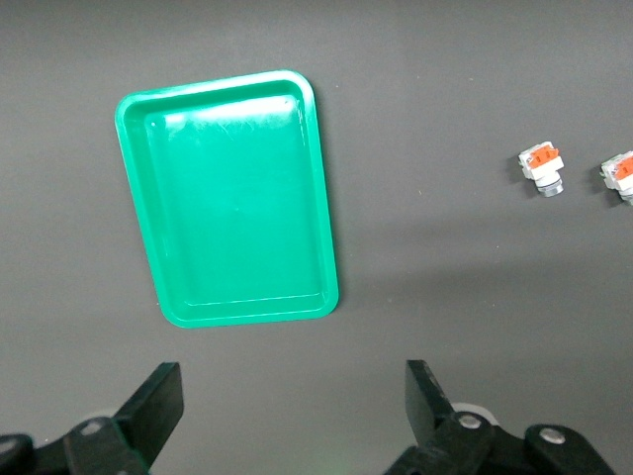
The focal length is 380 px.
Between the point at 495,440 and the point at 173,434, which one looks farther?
the point at 173,434

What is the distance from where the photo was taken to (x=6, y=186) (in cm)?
56.4

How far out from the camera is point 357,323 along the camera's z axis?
1.879 ft

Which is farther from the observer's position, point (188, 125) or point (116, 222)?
point (116, 222)

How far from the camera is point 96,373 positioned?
25.12 inches

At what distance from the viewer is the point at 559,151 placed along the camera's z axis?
1.598ft

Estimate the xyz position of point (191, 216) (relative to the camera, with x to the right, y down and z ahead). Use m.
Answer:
(-0.184, -0.037, 0.550)

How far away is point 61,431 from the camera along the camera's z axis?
677mm

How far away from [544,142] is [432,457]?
0.51 metres

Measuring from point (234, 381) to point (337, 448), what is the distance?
206mm

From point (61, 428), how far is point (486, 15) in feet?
3.02

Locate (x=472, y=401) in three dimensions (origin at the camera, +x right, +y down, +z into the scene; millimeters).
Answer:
(237, 247, 591)

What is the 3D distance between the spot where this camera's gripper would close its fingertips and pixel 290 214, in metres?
0.39

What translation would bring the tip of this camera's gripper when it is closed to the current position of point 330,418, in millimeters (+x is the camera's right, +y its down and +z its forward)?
(29, 224, 456)

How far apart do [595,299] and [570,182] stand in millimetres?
173

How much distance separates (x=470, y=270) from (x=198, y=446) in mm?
540

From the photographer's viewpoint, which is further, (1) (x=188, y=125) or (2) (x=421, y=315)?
(2) (x=421, y=315)

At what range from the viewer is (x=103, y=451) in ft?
0.30

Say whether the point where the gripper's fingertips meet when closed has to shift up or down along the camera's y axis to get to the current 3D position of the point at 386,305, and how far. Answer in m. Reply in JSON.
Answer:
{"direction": "down", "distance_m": 0.031}

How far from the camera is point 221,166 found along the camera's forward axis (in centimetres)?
52.8

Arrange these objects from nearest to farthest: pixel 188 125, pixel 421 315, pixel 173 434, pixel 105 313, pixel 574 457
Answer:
pixel 574 457
pixel 188 125
pixel 421 315
pixel 105 313
pixel 173 434

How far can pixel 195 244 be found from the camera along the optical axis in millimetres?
561

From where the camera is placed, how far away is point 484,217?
20.33 inches

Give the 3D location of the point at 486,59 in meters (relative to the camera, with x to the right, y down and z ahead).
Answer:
(0.205, -0.223, 0.467)

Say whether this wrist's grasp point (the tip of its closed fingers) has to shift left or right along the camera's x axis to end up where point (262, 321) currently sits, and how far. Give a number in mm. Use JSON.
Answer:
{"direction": "left", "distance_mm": 72}

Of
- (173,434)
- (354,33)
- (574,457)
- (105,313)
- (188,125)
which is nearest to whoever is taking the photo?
(574,457)

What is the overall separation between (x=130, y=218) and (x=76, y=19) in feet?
0.87
